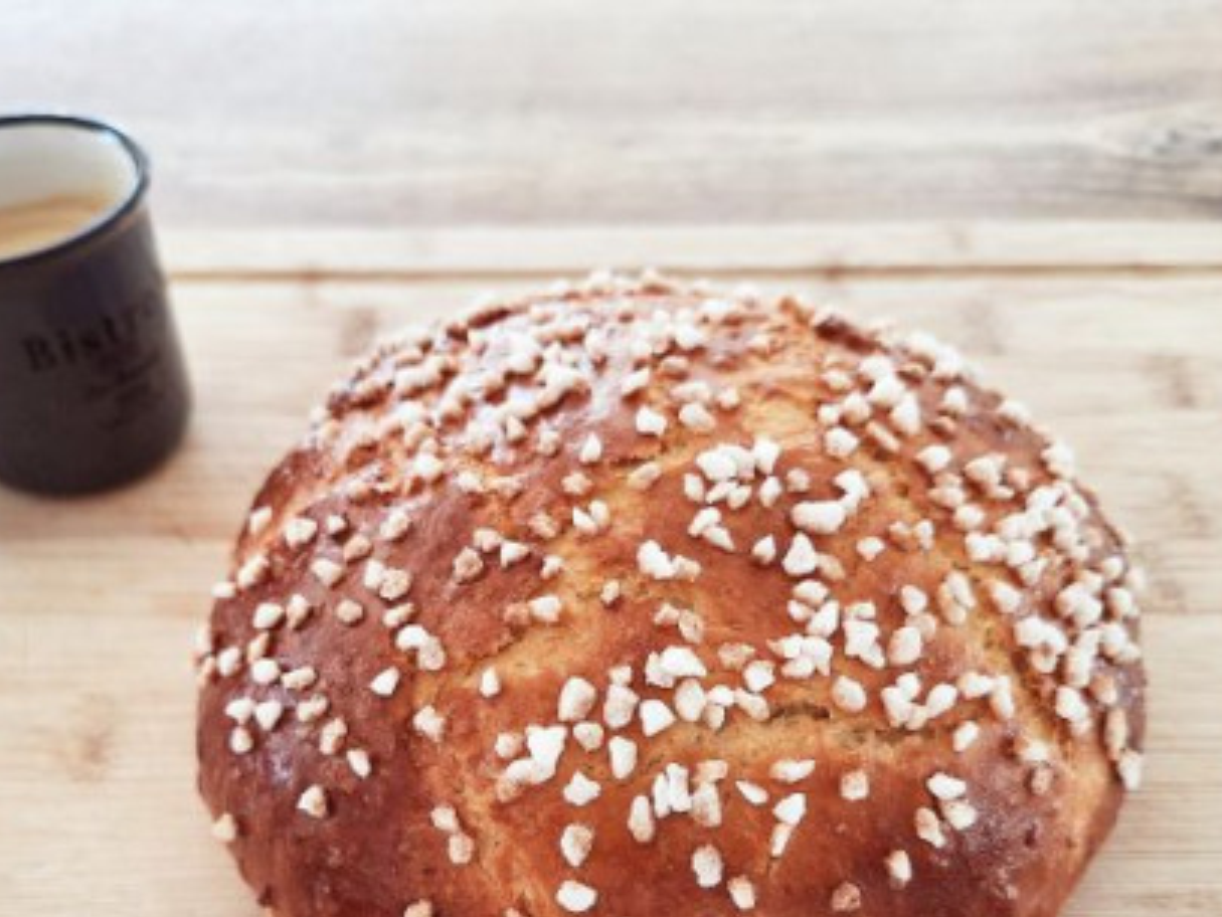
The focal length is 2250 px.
Q1. I'm trying to figure out if the golden brown crust or the black ceramic mug is closer to the camera. Which? Answer in a sentence.
A1. That's the golden brown crust.

